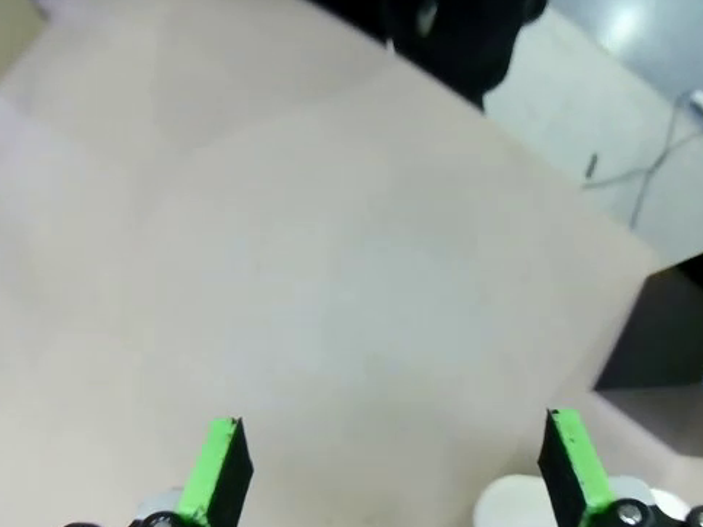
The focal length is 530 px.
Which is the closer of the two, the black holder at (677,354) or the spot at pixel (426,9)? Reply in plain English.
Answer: Pretty sure it's the black holder at (677,354).
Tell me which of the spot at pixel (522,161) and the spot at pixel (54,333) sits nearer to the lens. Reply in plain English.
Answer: The spot at pixel (54,333) is nearer the lens.
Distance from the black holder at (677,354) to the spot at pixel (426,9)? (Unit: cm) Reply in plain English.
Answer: Just about 37.5 cm.
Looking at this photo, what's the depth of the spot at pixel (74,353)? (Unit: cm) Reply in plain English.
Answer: I'd say 35.5 cm.
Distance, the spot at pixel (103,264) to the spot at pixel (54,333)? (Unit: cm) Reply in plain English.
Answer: Roughly 6.6 cm.
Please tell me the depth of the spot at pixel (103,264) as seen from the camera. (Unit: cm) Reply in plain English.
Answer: Close to 37.2 cm.
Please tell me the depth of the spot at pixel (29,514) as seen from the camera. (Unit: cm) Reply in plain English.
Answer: I'd estimate 32.4 cm.
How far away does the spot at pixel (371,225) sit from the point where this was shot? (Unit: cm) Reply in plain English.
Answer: That's 39.2 cm.
